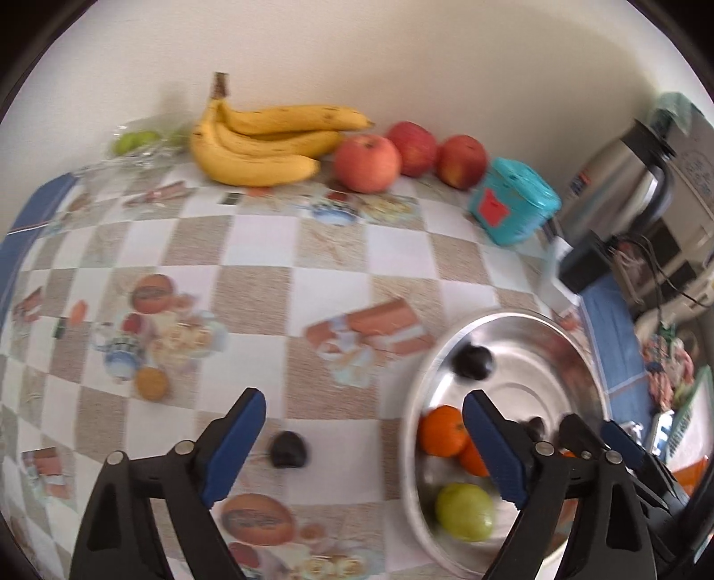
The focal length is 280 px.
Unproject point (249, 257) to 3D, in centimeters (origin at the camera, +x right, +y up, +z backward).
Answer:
(-9.8, 5.0, -22.3)

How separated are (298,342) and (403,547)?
174mm

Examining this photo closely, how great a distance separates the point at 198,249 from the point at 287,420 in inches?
6.79

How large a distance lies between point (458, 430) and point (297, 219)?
230 millimetres

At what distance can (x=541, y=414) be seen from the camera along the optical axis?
208 millimetres

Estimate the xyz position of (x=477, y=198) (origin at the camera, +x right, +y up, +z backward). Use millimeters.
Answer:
(143, 144, -297)

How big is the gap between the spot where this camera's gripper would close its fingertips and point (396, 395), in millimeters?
75

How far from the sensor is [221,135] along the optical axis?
0.247 meters

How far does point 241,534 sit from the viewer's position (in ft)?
0.419

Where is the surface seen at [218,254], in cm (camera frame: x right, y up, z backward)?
(-12.8, 5.4, -21.9)

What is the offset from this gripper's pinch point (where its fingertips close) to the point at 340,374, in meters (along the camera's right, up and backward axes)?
(-0.015, -0.009, -0.065)

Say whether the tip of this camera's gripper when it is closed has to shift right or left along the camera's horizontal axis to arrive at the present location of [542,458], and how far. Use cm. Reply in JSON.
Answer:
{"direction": "right", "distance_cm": 5.6}

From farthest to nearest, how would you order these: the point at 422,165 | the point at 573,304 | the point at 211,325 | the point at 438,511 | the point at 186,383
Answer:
the point at 422,165 > the point at 573,304 > the point at 211,325 > the point at 186,383 > the point at 438,511

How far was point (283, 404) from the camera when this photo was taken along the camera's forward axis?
17.8 cm

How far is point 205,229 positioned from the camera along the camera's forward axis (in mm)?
228

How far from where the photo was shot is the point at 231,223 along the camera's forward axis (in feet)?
0.774

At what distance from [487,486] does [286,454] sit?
0.518ft

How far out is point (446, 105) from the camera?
1.001ft

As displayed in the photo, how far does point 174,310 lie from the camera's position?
0.190 m

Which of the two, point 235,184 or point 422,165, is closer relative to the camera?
point 235,184

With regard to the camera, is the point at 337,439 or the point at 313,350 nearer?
the point at 337,439

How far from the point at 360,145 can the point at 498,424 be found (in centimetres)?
27.9

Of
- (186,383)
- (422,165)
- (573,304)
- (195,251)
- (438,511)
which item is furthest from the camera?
(422,165)

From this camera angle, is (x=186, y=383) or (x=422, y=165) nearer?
(x=186, y=383)

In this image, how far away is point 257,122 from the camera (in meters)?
0.249

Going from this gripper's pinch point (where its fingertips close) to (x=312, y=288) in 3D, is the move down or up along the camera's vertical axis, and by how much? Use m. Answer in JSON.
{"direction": "up", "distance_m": 0.056}

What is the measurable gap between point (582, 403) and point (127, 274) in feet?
1.555
